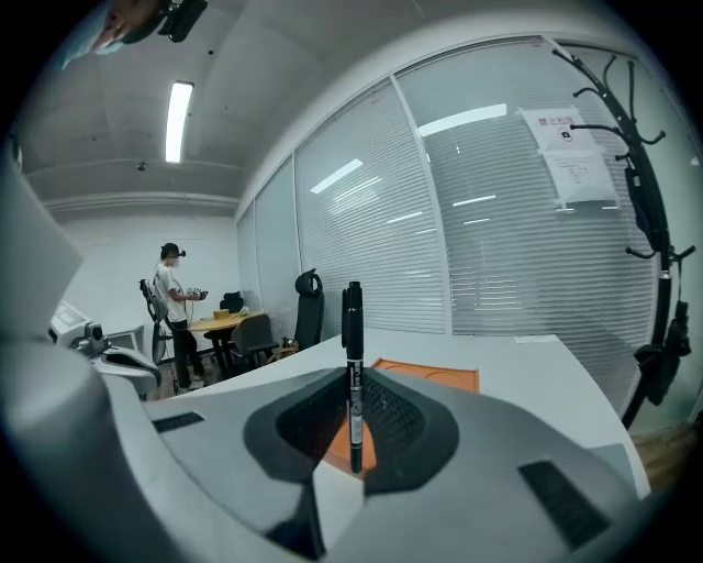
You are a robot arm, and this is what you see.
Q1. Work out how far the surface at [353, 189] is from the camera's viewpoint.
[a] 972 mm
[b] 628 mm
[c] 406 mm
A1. a

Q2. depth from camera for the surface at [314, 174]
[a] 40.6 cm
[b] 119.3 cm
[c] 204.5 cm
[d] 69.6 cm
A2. b

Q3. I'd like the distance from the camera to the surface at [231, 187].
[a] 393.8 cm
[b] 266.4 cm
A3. b

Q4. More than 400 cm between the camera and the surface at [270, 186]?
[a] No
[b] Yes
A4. a

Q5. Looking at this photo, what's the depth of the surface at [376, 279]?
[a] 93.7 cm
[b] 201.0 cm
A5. a

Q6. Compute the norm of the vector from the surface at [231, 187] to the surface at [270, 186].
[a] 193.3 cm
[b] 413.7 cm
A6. a

